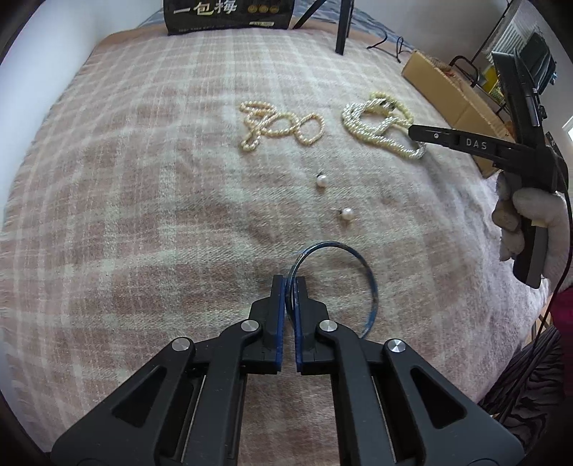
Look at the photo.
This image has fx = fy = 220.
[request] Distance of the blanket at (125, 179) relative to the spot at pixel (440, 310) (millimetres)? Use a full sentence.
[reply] The direct distance between the spot at pixel (440, 310) and the blanket at (125, 179) works out to 272 mm.
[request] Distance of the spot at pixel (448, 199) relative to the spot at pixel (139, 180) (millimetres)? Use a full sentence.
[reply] The direct distance between the spot at pixel (139, 180) and the spot at pixel (448, 199) works out to 287 mm.
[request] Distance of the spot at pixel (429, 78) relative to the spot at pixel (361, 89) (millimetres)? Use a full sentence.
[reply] The direct distance between the spot at pixel (361, 89) and the spot at pixel (429, 78) works out to 160 mm.
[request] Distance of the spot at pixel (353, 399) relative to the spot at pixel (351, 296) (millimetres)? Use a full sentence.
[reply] The direct distance between the spot at pixel (351, 296) and the spot at pixel (353, 399) works out to 95 mm.
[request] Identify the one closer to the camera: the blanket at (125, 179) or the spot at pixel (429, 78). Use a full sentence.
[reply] Between the blanket at (125, 179) and the spot at pixel (429, 78), the one closer to the camera is the blanket at (125, 179).
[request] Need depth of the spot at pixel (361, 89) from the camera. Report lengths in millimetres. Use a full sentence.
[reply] The spot at pixel (361, 89) sits 235 mm from the camera.
